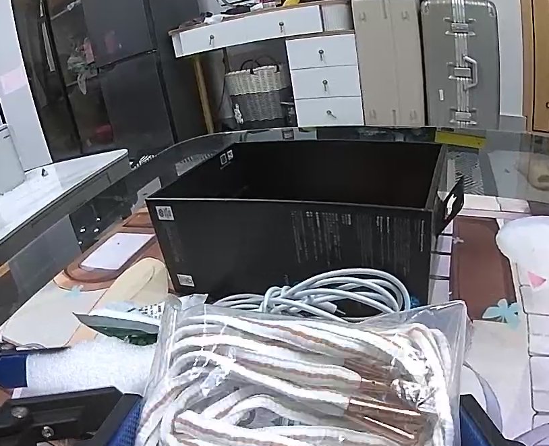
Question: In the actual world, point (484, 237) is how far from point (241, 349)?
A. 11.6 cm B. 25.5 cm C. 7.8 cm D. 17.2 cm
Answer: B

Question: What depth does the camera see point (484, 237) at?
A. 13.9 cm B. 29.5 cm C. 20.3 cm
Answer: B

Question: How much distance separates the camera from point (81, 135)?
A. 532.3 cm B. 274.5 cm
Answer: B

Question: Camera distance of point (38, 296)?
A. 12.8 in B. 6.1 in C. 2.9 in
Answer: A

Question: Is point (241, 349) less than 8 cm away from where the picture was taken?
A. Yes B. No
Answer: B

